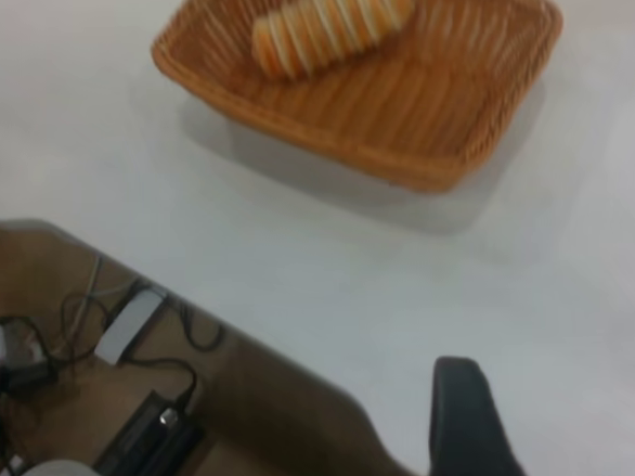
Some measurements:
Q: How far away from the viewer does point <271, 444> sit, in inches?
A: 55.4 inches.
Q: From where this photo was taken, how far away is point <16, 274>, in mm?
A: 1701 millimeters.
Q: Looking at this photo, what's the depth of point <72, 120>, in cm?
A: 63.2 centimeters.
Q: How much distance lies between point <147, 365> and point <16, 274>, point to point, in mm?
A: 455 millimeters.
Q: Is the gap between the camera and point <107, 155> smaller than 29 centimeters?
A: No.
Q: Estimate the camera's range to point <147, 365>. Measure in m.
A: 1.541 meters.
